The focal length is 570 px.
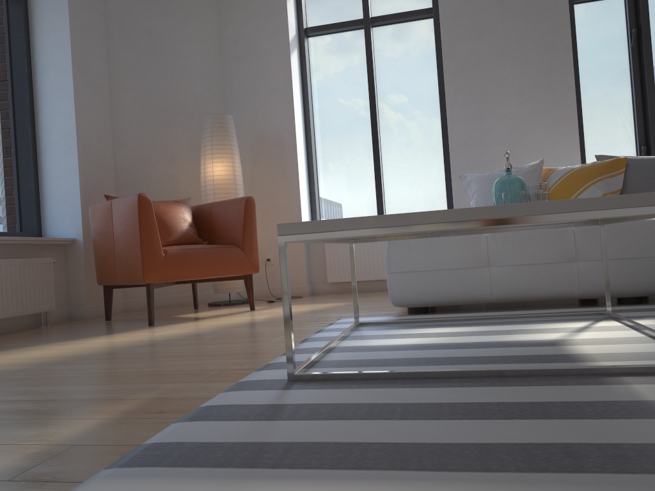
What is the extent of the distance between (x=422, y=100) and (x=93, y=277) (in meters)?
3.20

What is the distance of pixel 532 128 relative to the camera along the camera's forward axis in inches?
179

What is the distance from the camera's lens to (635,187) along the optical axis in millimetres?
3316

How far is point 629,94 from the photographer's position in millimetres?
4817

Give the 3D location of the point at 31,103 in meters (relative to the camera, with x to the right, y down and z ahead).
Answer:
(-2.19, -1.05, 4.20)

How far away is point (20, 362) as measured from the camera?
7.55 feet

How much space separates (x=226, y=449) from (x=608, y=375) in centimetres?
93

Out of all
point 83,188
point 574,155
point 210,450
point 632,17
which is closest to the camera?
point 210,450

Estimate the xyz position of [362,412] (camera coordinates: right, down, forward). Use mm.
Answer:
(74, 352, 1199)

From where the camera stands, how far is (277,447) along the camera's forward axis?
3.32 feet

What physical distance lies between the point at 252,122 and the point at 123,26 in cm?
130

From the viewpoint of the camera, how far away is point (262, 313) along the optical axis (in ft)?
12.0

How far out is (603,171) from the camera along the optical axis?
3363 mm

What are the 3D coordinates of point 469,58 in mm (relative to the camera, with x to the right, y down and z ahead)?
(1162, -1535, 4653)

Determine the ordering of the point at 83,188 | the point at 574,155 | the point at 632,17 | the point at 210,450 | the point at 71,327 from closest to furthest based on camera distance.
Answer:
the point at 210,450, the point at 71,327, the point at 83,188, the point at 574,155, the point at 632,17

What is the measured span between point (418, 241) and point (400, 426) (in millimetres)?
1918

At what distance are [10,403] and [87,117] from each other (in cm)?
320

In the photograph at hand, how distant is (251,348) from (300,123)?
10.8 feet

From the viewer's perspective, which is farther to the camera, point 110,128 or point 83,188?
point 110,128

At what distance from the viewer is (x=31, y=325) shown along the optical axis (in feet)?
12.3

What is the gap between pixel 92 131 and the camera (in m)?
4.34

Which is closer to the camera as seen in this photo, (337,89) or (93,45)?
(93,45)

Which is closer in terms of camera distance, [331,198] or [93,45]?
[93,45]
